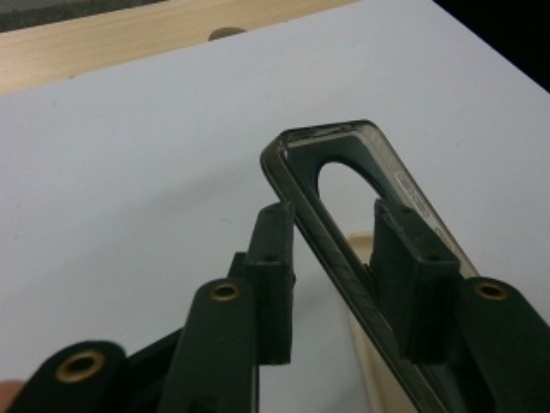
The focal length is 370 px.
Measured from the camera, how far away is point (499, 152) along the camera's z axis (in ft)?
1.019

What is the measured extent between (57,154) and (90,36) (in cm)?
15.3

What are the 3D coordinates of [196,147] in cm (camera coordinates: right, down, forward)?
(-5.5, -4.2, 27.1)

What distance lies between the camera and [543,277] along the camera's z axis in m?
0.250

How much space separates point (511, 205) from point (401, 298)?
0.837ft

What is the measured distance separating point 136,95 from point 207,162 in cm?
8.1

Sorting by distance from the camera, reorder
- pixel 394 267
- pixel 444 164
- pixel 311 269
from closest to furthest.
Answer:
pixel 394 267 → pixel 311 269 → pixel 444 164

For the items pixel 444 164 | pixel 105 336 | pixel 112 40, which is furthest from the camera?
pixel 112 40

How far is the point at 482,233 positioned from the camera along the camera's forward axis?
26.4cm

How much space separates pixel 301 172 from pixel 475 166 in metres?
0.241

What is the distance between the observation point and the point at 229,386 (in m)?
0.052

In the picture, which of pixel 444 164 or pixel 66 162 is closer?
pixel 66 162

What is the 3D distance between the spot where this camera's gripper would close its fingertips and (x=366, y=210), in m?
0.156

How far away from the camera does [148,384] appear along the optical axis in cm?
6.7

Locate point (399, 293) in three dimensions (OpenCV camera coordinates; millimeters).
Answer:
(28, 20, 83)

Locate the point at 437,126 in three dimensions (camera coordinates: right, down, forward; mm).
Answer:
(143, -70, 317)

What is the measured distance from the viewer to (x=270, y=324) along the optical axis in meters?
0.078

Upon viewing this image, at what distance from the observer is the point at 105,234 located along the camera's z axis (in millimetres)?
227

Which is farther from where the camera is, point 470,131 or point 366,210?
point 470,131

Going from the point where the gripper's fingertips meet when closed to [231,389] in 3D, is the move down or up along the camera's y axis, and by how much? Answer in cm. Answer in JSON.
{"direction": "down", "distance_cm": 1.7}

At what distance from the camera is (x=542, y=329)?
58 millimetres

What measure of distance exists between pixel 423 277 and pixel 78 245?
8.09 inches

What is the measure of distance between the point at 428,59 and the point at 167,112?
26.2 centimetres

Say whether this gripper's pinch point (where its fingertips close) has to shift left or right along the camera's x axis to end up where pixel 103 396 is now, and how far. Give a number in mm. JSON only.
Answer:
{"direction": "left", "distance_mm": 42}

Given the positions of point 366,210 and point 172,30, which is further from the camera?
point 172,30

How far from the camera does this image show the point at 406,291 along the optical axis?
3.11 inches

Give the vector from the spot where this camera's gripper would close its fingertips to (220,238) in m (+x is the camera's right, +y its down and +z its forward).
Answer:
(-0.052, 0.012, 0.123)
